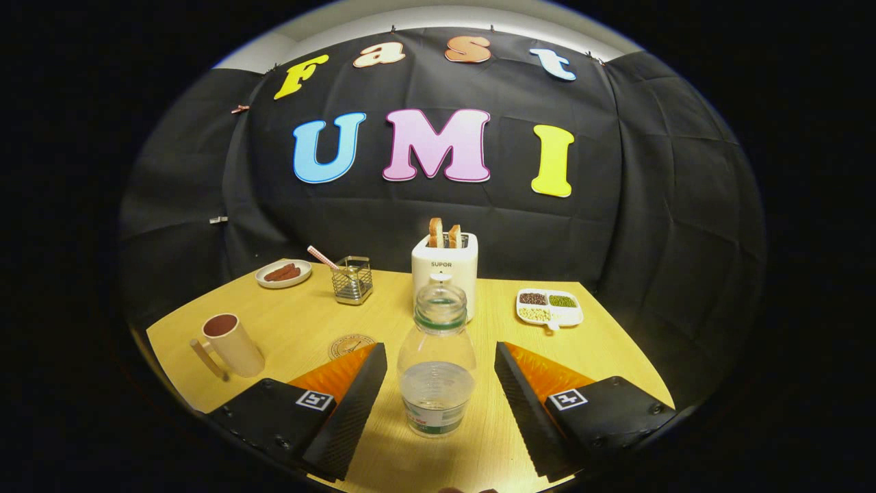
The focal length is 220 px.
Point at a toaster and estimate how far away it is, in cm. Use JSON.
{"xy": [442, 266], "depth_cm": 39.9}
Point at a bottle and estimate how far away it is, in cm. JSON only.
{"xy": [436, 355], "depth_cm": 13.2}
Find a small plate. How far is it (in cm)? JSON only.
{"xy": [302, 264], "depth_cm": 69.3}
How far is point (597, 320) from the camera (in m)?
0.417
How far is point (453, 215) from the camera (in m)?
0.733
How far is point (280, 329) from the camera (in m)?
0.356
